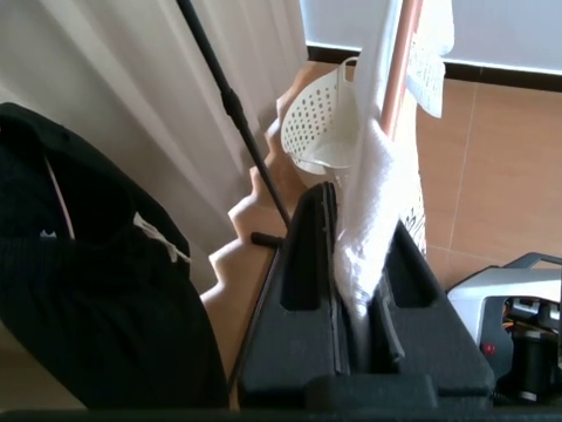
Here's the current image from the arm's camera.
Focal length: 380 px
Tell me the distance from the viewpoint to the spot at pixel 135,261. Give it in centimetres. Approximately 47.9cm.
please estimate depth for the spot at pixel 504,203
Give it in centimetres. Roughly 130.2cm.
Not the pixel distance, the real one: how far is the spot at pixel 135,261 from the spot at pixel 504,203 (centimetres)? The distance is about 128.7cm.
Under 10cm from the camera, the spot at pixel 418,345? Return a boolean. True
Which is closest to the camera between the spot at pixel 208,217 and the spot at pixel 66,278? The spot at pixel 66,278 is the nearer one.
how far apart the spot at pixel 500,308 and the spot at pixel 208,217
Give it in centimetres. Approximately 91.5cm.
